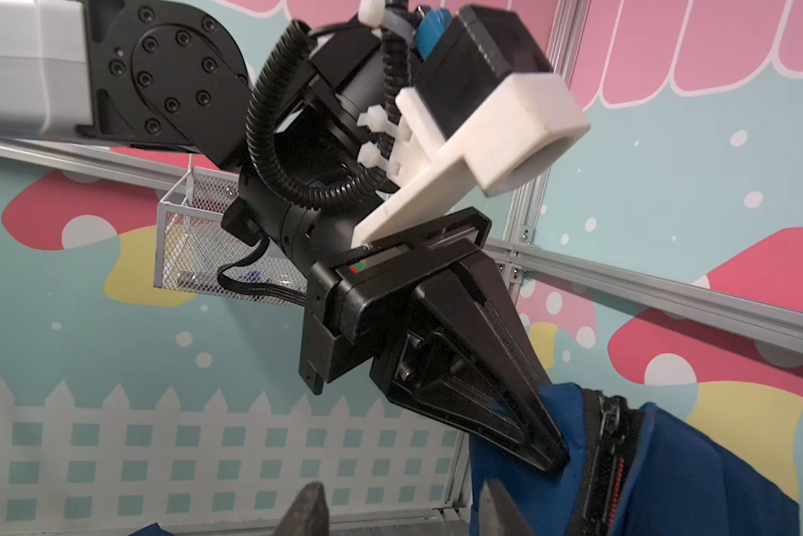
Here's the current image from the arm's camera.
Distance the end effector must still advance to come level with the black zipper @ column 601, row 485? Answer in m. Reply in plain English. The along-axis distance from the fingertips to the black zipper @ column 601, row 485 works out to 0.030 m.
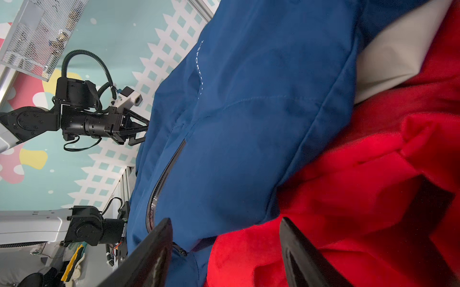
Distance the end effector must still advance to come level with the beige garment @ column 398, row 49? Answer in m. Reply in plain English. The along-axis distance from the fingertips to the beige garment @ column 398, row 49 works out to 0.058 m.
